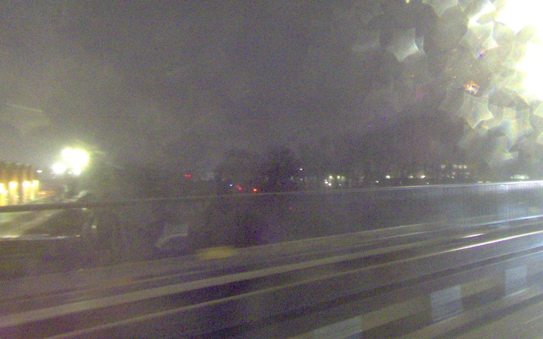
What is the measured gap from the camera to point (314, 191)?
257 inches

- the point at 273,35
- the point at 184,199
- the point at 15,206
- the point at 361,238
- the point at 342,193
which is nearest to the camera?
the point at 273,35

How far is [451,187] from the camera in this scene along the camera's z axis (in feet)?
27.5

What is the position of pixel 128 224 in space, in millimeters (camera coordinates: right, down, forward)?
(-1559, 584, 5065)

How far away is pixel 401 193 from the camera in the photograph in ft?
25.2

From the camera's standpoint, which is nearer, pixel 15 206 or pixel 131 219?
pixel 15 206

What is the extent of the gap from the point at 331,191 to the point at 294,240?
57656 millimetres

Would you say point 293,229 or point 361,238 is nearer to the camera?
point 361,238

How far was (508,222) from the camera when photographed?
31.7 ft

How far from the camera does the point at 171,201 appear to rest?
531 cm

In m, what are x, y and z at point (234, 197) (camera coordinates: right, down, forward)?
(-0.47, 0.35, 5.78)

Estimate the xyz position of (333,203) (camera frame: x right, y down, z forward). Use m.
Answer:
(0.97, 0.52, 6.79)

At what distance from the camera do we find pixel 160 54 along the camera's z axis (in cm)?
165

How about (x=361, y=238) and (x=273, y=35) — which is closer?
(x=273, y=35)

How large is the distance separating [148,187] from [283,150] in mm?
19608

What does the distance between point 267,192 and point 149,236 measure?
70.1 meters

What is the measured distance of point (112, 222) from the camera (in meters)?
5.00

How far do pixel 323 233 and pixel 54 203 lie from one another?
7041 centimetres

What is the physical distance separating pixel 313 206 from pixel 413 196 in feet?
7.64

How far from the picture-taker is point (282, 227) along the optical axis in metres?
80.2

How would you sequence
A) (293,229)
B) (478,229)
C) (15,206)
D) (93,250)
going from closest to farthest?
(15,206), (478,229), (93,250), (293,229)

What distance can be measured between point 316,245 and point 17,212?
56.8m

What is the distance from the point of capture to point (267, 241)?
214ft
